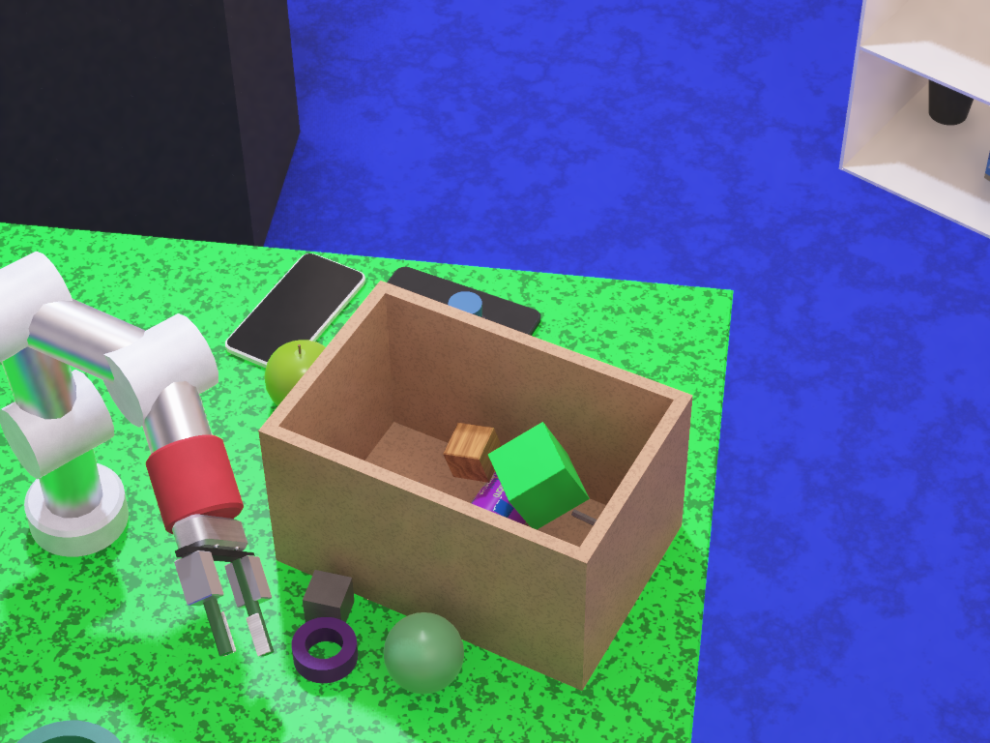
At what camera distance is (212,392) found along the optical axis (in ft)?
6.496

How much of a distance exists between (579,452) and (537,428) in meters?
0.081

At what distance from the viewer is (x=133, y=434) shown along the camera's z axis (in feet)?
6.377

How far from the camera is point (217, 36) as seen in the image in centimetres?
269.7

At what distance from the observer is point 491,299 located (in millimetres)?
2051

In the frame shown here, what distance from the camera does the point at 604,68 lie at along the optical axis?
10.825ft

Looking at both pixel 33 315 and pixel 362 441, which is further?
pixel 362 441

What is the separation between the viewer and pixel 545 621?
5.572 ft

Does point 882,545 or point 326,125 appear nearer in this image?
point 882,545

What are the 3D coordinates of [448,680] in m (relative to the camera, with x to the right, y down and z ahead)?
(-0.038, 0.253, 1.711)

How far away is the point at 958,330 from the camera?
2891 millimetres

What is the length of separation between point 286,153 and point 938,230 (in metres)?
0.963

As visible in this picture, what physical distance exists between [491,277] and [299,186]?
1.083 m

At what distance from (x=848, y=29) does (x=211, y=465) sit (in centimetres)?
197.9

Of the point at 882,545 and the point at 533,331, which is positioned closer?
the point at 533,331

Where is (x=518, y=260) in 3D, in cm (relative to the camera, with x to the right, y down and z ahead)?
(3.4, -15.9, 299.7)

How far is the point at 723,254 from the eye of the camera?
3001mm

